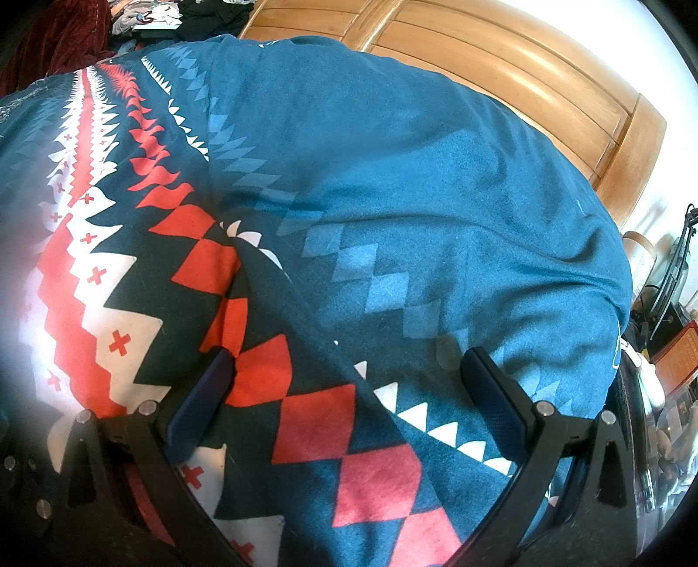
1. Compared with the spot at pixel (436, 392), is the spot at pixel (369, 491) closer to the camera?
yes
2. For the log: distance between the spot at pixel (435, 211) and the spot at pixel (417, 209)? Round it.
My estimate is 1 cm.
3. what's the real distance the spot at pixel (216, 175) to the spot at pixel (318, 432)
Round it.
I get 16 cm.
4. Which one is farther, camera-wise: the spot at pixel (463, 450) or the spot at pixel (417, 209)?
The spot at pixel (417, 209) is more distant.
5. I'm trying to tell which is farther from the camera, the spot at pixel (435, 211) or the spot at pixel (318, 432).
The spot at pixel (435, 211), it's more distant.
6. depth of the spot at pixel (216, 175)
Round it.
Somewhere near 15 cm.
